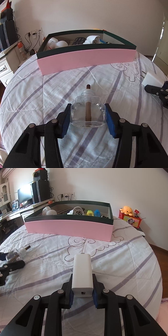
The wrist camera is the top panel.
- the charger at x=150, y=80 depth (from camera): 0.131 metres
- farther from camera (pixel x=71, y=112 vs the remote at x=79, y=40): the remote at x=79, y=40
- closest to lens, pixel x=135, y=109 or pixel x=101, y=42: pixel x=135, y=109
